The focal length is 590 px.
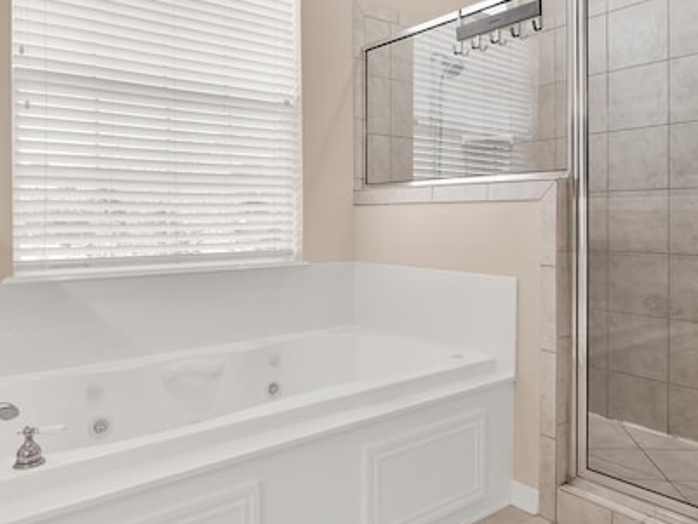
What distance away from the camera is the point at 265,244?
9.55ft

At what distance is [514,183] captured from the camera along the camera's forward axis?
2.37 meters

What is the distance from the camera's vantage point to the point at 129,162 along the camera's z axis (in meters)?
2.49

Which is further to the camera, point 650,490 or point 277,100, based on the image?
point 277,100

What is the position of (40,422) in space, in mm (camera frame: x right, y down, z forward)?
(-1138, 590, 2266)

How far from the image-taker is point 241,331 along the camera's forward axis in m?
2.85

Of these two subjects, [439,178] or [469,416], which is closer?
[469,416]

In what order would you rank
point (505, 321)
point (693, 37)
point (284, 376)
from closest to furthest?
point (693, 37)
point (505, 321)
point (284, 376)

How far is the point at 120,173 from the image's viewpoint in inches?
97.1

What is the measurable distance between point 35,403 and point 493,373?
69.5 inches

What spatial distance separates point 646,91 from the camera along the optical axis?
6.86 feet

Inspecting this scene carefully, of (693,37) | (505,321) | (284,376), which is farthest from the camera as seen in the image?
(284,376)

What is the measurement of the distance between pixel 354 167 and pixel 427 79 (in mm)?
605

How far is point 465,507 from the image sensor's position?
225 centimetres

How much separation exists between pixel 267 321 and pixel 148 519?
4.81ft

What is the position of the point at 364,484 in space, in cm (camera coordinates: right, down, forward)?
(5, 72, 194)

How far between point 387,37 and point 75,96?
5.18 feet

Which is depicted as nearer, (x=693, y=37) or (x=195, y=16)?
(x=693, y=37)

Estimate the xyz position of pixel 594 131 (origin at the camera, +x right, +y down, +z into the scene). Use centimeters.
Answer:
(93, -50, 218)

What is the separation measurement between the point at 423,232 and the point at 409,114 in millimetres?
666

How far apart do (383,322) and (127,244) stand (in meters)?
1.30

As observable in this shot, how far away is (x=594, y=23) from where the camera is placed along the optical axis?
216 cm

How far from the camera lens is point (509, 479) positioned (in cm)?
242
